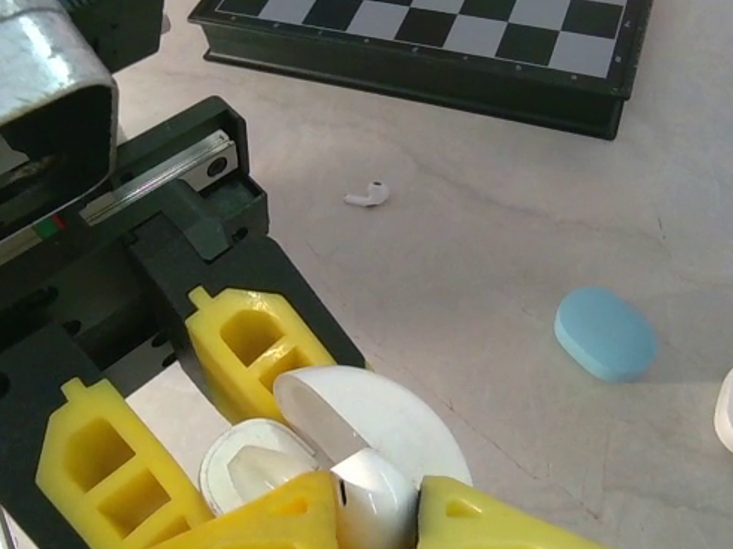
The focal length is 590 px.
Question: Is the chessboard located at (442, 12) further away from the camera than the blue case located at (605, 333)?
Answer: yes

Question: What is the distance between point (717, 135) and the chessboard located at (442, 12), measured point to point? Roughly is fine. Say it as you would aloud.
Answer: twenty-three centimetres

Question: Give me the range from the camera to the table located at (524, 184). Roughly is fine. Say it as you would aloud.
Answer: forty-two centimetres

Question: How far would I have to move to get from the table located at (524, 184) to the blue case located at (605, 333) in a straight line? Roughly is fine. Say it as you would aloud.
Answer: thirteen centimetres

Question: Tell me the distance between point (724, 184) and point (81, 445). Roughly is fine. Say it as you would aloud.
Answer: forty-four centimetres

Question: How far does the camera sit from point (724, 184)? Roughly is fine. Say it as you would aloud.
Answer: forty-one centimetres

Question: checking depth order, point (705, 510) or point (560, 296) nearer the camera?
Answer: point (705, 510)

